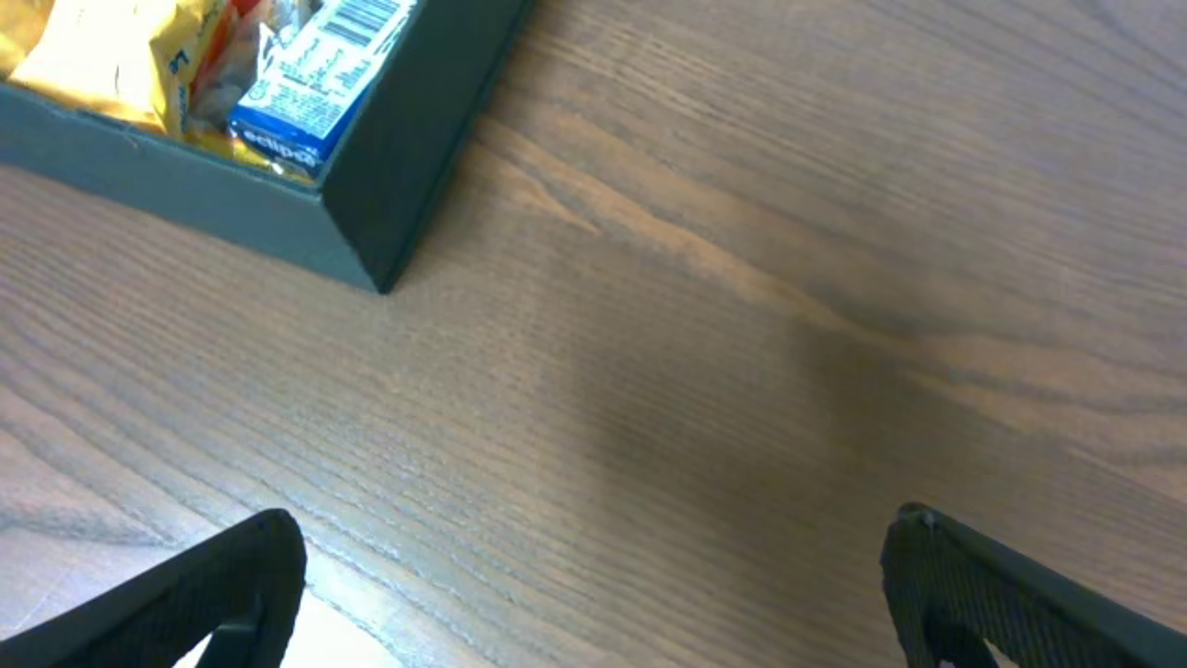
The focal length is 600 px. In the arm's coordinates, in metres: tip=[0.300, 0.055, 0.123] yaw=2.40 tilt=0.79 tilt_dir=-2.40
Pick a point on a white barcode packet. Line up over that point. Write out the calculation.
White barcode packet: pixel (299, 104)
Where the gripper would land: (555, 554)
Error right in the image ≈ -0.088 m
Error up in the image ≈ 0.133 m
Image right, in the arm's axes = (cos(yaw), sin(yaw)) = (cos(2.40), sin(2.40)) = (-0.737, 0.675)
Image up, in the arm's axes = (-sin(yaw), cos(yaw)) = (-0.675, -0.737)
Move = error right × image right + error up × image up = -0.088 × (-0.737, 0.675) + 0.133 × (-0.675, -0.737) = (-0.025, -0.157) m
Goal = tip + move = (0.300, 0.055) + (-0.025, -0.157) = (0.275, -0.102) m
Distance to move = √((-0.025)² + (-0.157)²) = 0.159 m
Lined up already (within 0.02 m)? 0.159 ≥ 0.02, so no
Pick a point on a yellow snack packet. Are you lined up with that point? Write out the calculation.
Yellow snack packet: pixel (114, 62)
Where the gripper would land: (555, 554)
Error right in the image ≈ -0.143 m
Error up in the image ≈ 0.140 m
Image right, in the arm's axes = (cos(yaw), sin(yaw)) = (cos(2.40), sin(2.40)) = (-0.737, 0.675)
Image up, in the arm's axes = (-sin(yaw), cos(yaw)) = (-0.675, -0.737)
Move = error right × image right + error up × image up = -0.143 × (-0.737, 0.675) + 0.140 × (-0.675, -0.737) = (0.011, -0.200) m
Goal = tip + move = (0.300, 0.055) + (0.011, -0.200) = (0.311, -0.145) m
Distance to move = √(0.011² + (-0.200)²) = 0.200 m
Lined up (within 0.02 m)? 0.200 ≥ 0.02, so no
